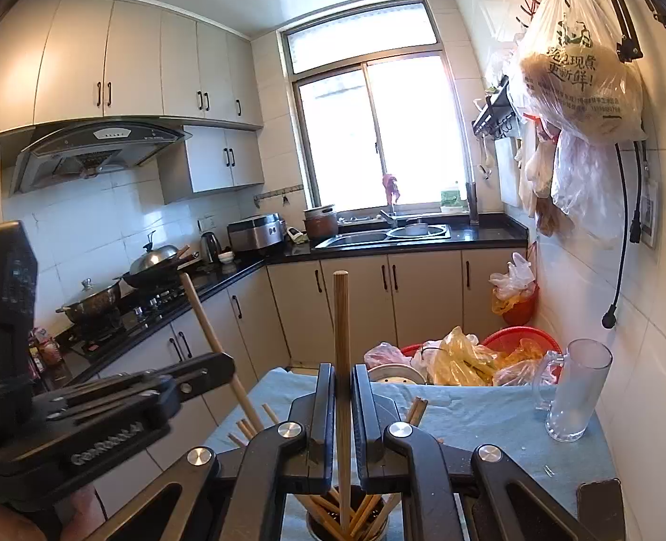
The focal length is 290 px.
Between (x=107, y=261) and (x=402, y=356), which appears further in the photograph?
(x=107, y=261)

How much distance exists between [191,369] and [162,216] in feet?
5.874

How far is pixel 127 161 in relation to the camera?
1.206 metres

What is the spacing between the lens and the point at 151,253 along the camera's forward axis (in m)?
1.206

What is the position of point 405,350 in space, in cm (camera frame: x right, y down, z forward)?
(24.4, 26.6, 93.2)

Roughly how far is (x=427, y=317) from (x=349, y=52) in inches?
75.36

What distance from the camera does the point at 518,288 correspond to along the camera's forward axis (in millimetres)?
995

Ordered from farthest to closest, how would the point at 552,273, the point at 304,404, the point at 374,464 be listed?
the point at 552,273
the point at 304,404
the point at 374,464

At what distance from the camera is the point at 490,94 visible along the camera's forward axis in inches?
35.17

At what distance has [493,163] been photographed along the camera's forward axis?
1.417 m

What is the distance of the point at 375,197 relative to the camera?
1.994 metres

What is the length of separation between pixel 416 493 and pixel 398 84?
2.144 meters

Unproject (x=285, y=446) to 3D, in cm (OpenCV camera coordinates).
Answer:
(-1.3, 4.8, 6.8)

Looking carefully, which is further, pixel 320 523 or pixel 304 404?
pixel 320 523

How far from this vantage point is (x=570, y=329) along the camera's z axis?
0.656 meters

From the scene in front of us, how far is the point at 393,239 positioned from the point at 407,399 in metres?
1.110

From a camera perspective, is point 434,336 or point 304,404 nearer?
point 304,404

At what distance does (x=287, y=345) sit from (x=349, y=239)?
2.597 ft

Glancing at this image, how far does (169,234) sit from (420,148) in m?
1.713

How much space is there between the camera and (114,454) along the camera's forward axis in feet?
0.194

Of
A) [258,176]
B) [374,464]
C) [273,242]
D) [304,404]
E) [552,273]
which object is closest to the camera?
[374,464]

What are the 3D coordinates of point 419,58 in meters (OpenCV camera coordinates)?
(0.580, -1.481, 1.549)

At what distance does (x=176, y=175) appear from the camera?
147.3 cm
